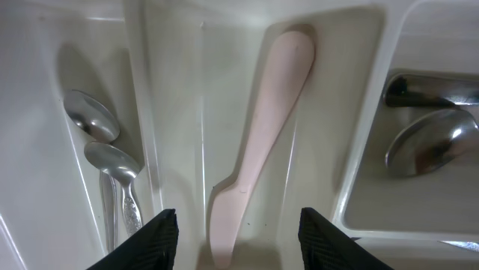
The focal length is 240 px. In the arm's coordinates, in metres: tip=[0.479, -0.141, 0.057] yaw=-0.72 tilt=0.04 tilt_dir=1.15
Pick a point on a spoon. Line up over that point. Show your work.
Spoon: at (441, 135)
Spot straight below the gripper: (241, 150)
Error right in the image ≈ 0.104 m
Error up in the image ≈ 0.019 m
Image right, in the arm's axes = (cos(yaw), sin(yaw)) = (cos(-0.72), sin(-0.72)) = (0.752, -0.659)
Image up, in the arm's axes = (-sin(yaw), cos(yaw)) = (0.659, 0.752)
Move = error right × image right + error up × image up = 0.104 × (0.752, -0.659) + 0.019 × (0.659, 0.752) = (0.091, -0.054) m
Goal = tip + move = (0.479, -0.141) + (0.091, -0.054) = (0.570, -0.195) m
Length of the move = √(0.091² + (-0.054)²) = 0.106 m
Lined up before the move (within 0.02 m)? 0.106 ≥ 0.02, so no
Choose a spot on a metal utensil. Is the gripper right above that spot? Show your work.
Metal utensil: at (108, 158)
Spot straight below the gripper: (241, 150)
Error right in the image ≈ -0.080 m
Error up in the image ≈ -0.003 m
Image right, in the arm's axes = (cos(yaw), sin(yaw)) = (cos(-0.72), sin(-0.72)) = (0.752, -0.659)
Image up, in the arm's axes = (-sin(yaw), cos(yaw)) = (0.659, 0.752)
Move = error right × image right + error up × image up = -0.080 × (0.752, -0.659) + (-0.003) × (0.659, 0.752) = (-0.062, 0.050) m
Goal = tip + move = (0.479, -0.141) + (-0.062, 0.050) = (0.417, -0.091) m
Length of the move = √((-0.062)² + 0.050²) = 0.080 m
Lined up (within 0.02 m)? 0.080 ≥ 0.02, so no
